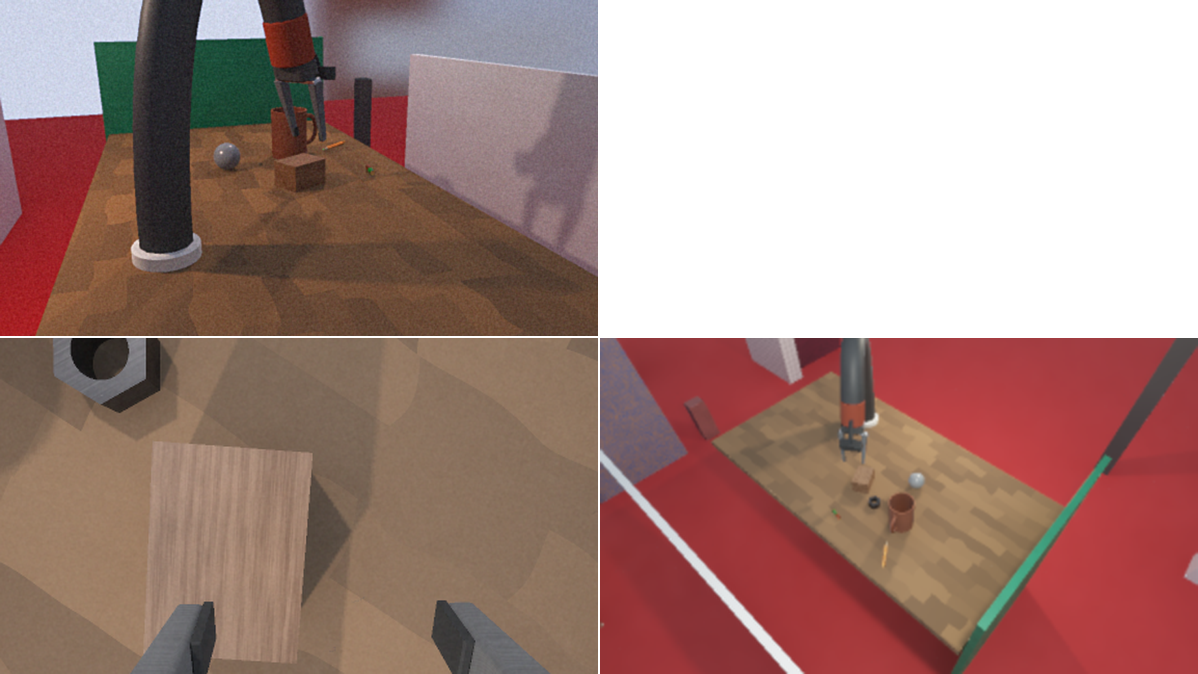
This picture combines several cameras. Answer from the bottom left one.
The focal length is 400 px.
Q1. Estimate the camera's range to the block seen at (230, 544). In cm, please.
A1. 14.6 cm.

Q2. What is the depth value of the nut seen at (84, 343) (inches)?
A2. 7.0 in.

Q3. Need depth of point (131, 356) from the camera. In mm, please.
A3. 169 mm.

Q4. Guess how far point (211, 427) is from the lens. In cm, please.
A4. 19.2 cm.

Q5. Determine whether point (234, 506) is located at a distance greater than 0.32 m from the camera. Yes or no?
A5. No.

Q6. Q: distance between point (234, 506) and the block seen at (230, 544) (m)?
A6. 0.014 m.

